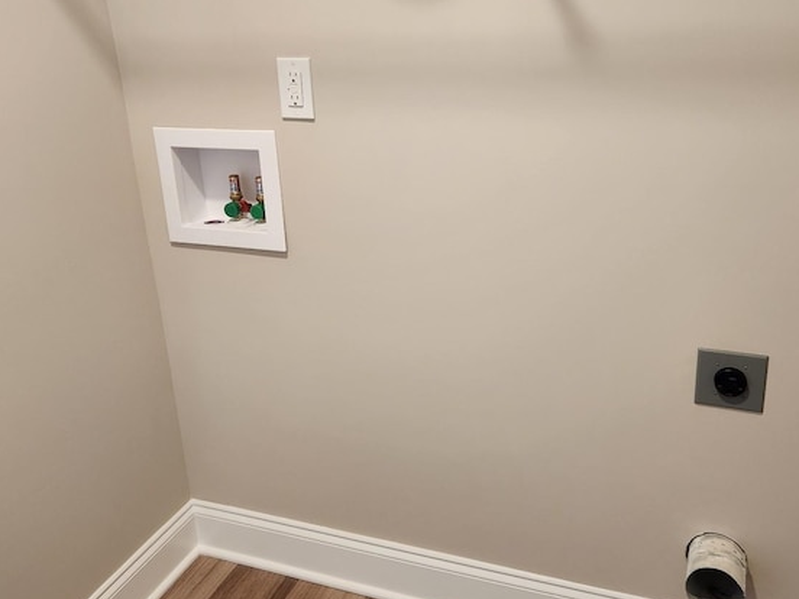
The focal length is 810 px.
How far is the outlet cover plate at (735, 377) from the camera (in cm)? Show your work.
Edge pixels: (695, 377), (766, 385)
Physical span ≈ 12.6 cm
Span in pixels = √((766 − 695)² + (385 − 377)²) = 71 px
Depth = focal length × physical span ÷ span in pixels = 810 × 12.6 ÷ 71 = 143.7 cm
